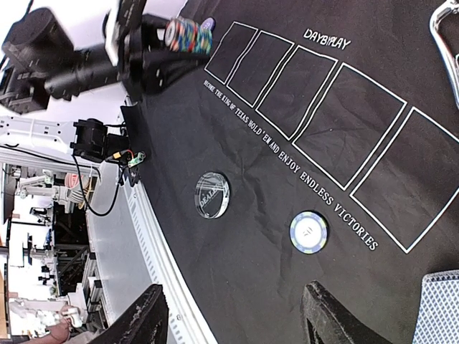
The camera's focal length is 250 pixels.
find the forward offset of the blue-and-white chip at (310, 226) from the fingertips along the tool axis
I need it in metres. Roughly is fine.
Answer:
~0.11 metres
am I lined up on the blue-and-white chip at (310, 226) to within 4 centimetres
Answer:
No
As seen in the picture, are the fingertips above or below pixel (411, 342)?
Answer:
Above
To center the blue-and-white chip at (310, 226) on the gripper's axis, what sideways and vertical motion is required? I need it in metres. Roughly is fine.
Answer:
Right: 0.07 metres; down: 0.05 metres
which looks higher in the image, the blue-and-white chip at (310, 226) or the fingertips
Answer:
The blue-and-white chip at (310, 226)
